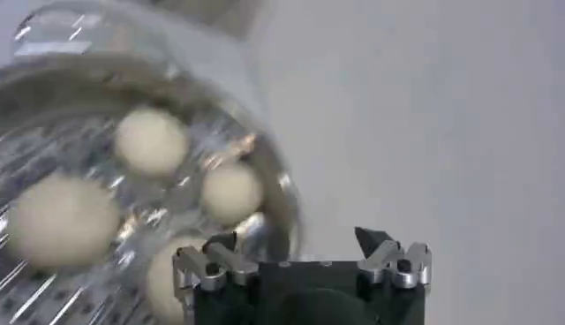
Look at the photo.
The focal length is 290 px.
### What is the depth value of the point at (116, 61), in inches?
The camera is 11.5 inches from the point at (116, 61).

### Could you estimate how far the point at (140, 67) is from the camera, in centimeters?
30.9 centimeters, roughly.

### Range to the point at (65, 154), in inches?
11.3 inches, roughly.

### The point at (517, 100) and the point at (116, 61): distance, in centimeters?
Close to 45.5 centimeters.

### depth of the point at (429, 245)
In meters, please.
Its depth is about 0.411 meters.

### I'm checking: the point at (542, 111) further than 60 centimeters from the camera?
No

